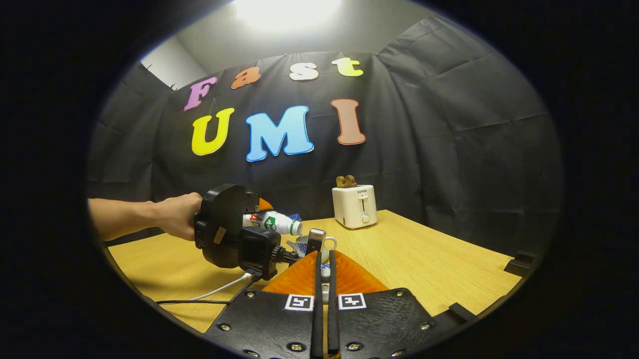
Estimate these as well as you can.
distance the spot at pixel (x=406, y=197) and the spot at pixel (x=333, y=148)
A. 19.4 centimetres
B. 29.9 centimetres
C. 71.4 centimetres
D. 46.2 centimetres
D.
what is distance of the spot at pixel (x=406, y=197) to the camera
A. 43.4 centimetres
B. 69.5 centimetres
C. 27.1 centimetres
B.
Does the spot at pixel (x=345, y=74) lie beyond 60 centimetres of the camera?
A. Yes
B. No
A.
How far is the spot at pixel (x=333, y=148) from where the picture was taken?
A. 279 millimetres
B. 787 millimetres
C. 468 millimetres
B.
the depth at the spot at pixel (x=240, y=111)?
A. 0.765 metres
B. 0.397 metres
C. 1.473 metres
A.
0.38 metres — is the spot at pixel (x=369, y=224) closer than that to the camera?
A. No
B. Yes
A.
